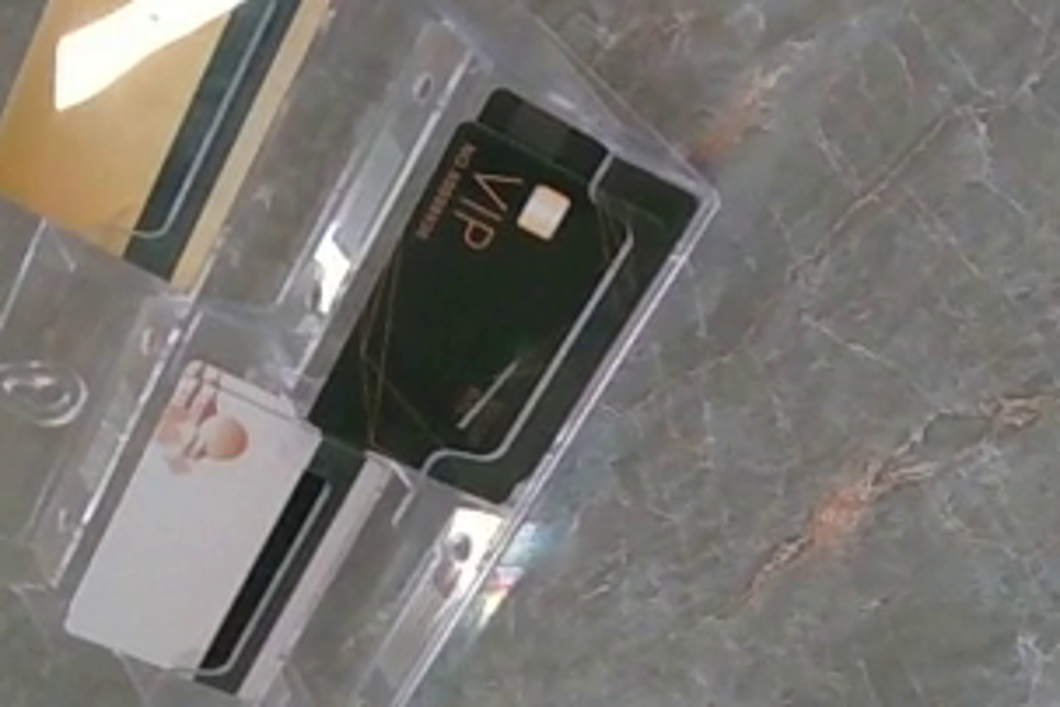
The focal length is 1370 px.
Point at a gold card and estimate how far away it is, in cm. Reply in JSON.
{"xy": [173, 26], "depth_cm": 31.8}
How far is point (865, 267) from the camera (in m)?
0.290
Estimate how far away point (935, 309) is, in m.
0.277
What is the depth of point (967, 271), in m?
0.273
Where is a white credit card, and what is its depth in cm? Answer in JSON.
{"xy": [211, 481], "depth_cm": 35.1}
